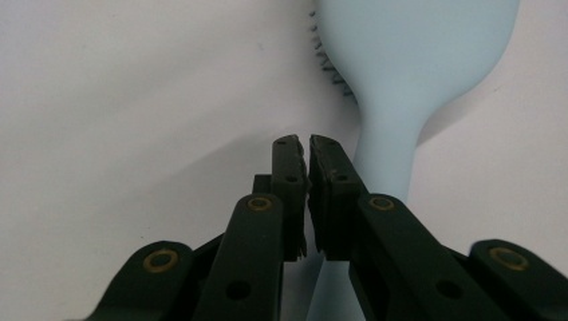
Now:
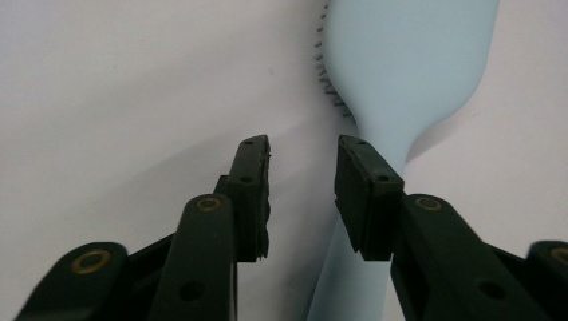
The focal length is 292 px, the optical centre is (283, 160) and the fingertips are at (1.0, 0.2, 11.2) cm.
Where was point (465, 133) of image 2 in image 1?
[484, 111]
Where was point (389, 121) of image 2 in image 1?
[396, 100]
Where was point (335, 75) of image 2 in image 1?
[334, 55]
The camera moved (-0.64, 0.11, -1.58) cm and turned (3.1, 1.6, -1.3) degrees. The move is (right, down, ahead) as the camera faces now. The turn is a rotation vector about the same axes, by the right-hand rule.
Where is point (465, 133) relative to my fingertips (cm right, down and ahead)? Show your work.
Same point in image 1: (484, 111)
Lens distortion: small
Corrected for the turn = (484, 111) rotated by (-3.1, -1.6, 1.3) degrees = (472, 132)
Disparity in x = 472 - 465 = 7 px, too small to triangulate
Estimated depth ~ 15.4 cm
Right of the camera = (x - centre x) * depth / focal length = (465 - 283) * 15.4 / 292 = 9.6 cm
Down from the camera = (y - centre y) * depth / focal length = (133 - 160) * 15.4 / 292 = -1.4 cm
Offset = (right, down, depth) - fingertips = (9.6, -1.4, 15.4) - (1.0, 0.2, 11.2) = (8.6, -1.6, 4.2) cm
Between the fingers? no
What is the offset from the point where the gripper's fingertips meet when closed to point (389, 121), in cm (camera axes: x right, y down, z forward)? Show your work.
Same point in image 1: (396, 100)
Lens distortion: small
Corrected for the turn = (396, 100) rotated by (-3.1, -1.6, 1.3) degrees = (387, 119)
Disparity in x = 387 - 389 = -2 px, too small to triangulate
Estimated depth ~ 11.8 cm
Right of the camera = (x - centre x) * depth / focal length = (389 - 283) * 11.8 / 292 = 4.3 cm
Down from the camera = (y - centre y) * depth / focal length = (121 - 160) * 11.8 / 292 = -1.6 cm
Offset = (right, down, depth) - fingertips = (4.3, -1.6, 11.8) - (1.0, 0.2, 11.2) = (3.3, -1.8, 0.6) cm
Between the fingers? maybe
